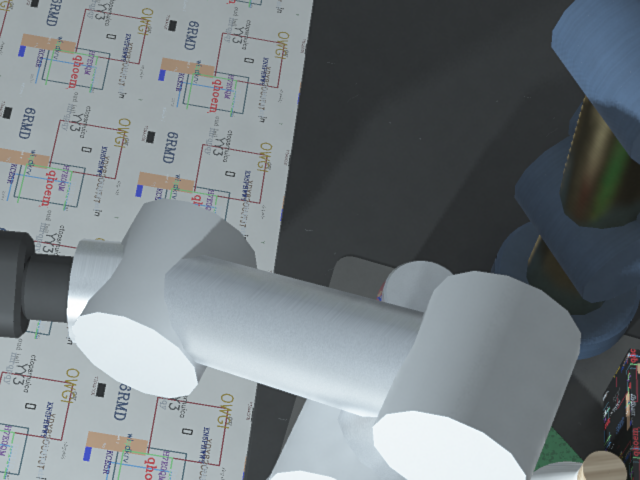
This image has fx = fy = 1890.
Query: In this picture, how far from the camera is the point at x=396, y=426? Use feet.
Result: 4.0 feet
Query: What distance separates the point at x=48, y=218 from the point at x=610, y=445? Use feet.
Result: 3.6 feet
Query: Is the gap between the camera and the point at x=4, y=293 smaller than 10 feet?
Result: Yes
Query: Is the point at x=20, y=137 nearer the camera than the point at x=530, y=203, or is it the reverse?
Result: The point at x=530, y=203
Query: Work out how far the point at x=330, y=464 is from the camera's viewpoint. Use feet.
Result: 4.3 feet
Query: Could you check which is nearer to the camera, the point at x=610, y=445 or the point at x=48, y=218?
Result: The point at x=610, y=445
